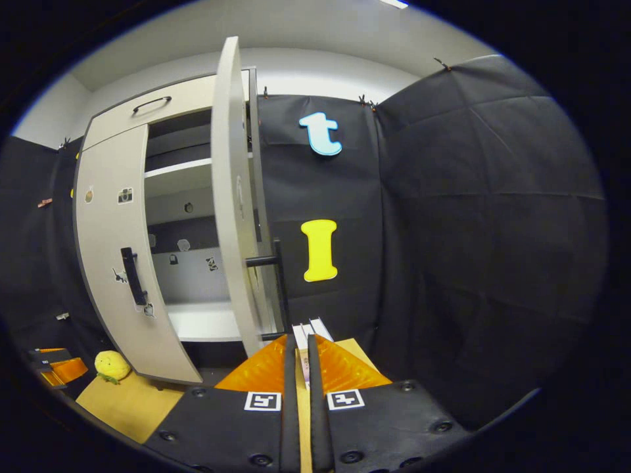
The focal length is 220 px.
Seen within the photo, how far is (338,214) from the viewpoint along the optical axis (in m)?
0.980

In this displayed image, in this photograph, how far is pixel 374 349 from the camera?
104.4 cm

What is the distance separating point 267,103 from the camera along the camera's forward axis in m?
0.864

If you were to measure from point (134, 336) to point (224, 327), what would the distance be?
0.260 metres

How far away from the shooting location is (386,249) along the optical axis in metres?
1.012

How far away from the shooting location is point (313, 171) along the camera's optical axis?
937 mm

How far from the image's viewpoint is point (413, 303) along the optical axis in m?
0.857

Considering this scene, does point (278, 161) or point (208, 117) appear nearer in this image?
point (208, 117)

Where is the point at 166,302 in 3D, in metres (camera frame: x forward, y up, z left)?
(0.585, -0.271, 0.532)

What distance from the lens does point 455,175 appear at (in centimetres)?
65.1

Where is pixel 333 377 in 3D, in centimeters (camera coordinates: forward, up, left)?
(7.3, -7.0, -1.0)

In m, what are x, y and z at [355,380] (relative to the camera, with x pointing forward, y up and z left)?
(0.070, -0.070, -0.019)

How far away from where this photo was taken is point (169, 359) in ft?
1.175

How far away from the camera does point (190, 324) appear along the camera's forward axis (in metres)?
0.453

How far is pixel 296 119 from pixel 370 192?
0.562m

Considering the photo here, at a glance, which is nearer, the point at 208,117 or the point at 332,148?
the point at 208,117

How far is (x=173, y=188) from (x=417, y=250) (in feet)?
3.195

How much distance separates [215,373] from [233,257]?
0.598 meters

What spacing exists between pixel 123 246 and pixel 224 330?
1.094ft

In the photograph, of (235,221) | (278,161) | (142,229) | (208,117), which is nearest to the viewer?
(235,221)

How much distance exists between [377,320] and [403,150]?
1.018m

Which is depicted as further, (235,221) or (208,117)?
(208,117)

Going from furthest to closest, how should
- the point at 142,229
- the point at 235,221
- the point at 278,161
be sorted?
1. the point at 278,161
2. the point at 142,229
3. the point at 235,221
